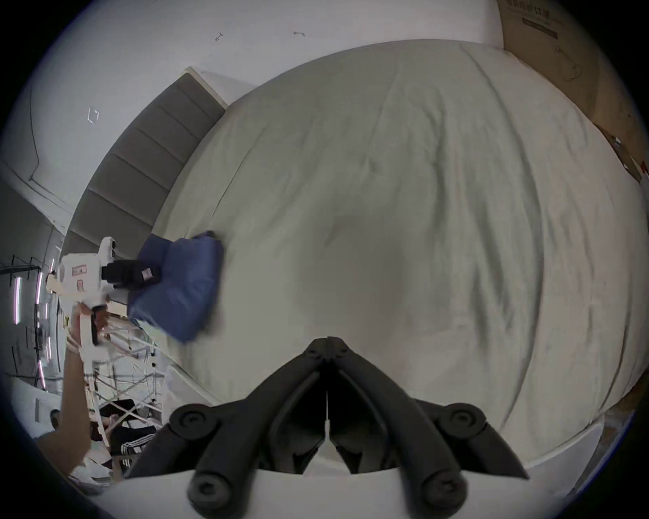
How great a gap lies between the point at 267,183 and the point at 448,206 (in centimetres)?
25.1

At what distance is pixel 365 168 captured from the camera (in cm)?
21.3

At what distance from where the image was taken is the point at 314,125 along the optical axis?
295mm

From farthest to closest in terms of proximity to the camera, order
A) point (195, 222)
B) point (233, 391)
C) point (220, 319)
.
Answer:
1. point (195, 222)
2. point (220, 319)
3. point (233, 391)

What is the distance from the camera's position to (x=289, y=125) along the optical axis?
13.09 inches

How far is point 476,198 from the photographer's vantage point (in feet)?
0.483

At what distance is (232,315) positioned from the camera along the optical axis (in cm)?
22.1

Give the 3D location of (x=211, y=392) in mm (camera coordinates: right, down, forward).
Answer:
(-157, 184, 198)

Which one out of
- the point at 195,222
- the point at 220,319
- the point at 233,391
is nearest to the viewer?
the point at 233,391

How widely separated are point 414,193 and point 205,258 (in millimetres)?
293

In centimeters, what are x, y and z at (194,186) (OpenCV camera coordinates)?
(-36.3, -20.3, 44.0)

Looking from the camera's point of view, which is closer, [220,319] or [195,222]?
[220,319]

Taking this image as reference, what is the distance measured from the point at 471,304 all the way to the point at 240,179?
1.281 ft

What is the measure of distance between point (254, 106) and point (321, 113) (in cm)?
41.7

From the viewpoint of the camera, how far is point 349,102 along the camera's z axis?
0.937 ft

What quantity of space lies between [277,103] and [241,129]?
0.132 m

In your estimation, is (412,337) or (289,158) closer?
(412,337)

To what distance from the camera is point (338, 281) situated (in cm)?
18.0

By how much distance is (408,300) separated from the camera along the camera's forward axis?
5.85 inches

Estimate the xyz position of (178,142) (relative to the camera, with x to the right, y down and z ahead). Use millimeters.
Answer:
(-651, -521, 599)

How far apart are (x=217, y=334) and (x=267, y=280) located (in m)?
0.110

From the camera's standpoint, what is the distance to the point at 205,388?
20.5 cm

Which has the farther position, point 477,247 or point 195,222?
point 195,222
